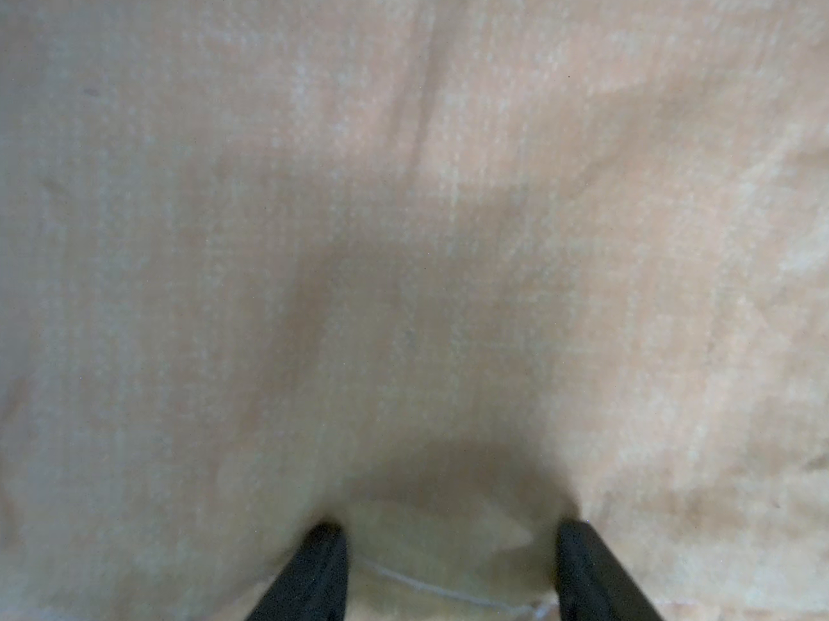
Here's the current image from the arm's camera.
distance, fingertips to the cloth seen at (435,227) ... 6 cm
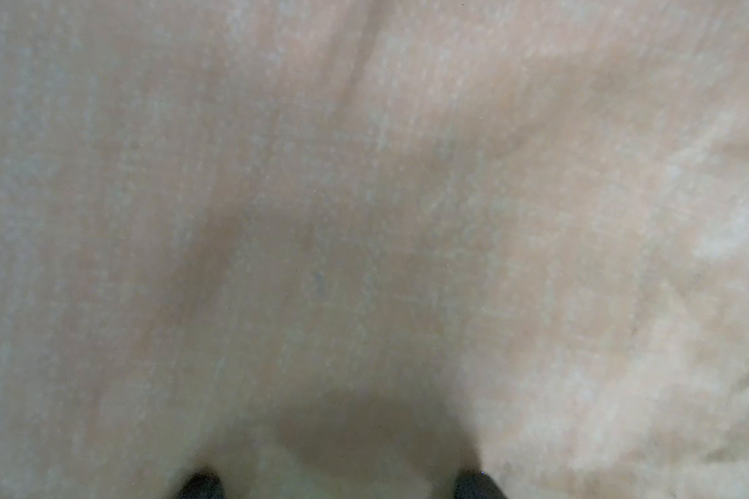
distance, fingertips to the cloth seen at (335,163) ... 6 cm
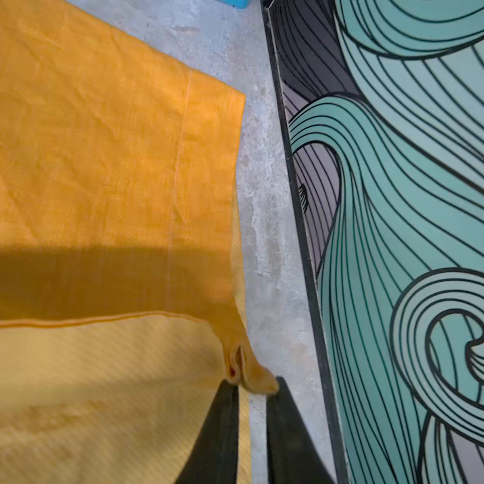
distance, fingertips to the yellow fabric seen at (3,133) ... 15 cm
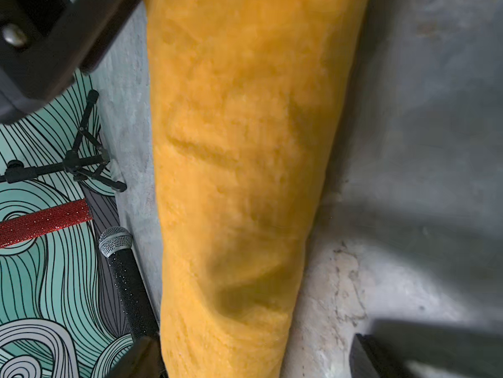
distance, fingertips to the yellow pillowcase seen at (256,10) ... 10 cm
